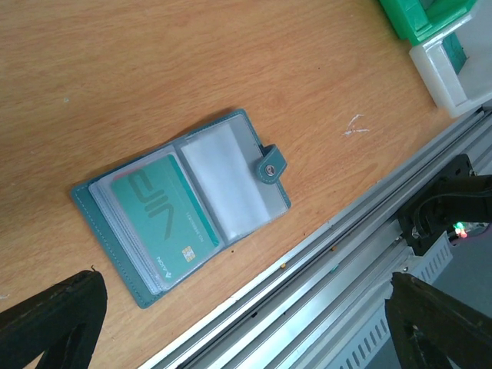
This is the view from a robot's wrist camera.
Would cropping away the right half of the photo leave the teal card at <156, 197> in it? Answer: yes
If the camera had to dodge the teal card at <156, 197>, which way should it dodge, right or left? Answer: right
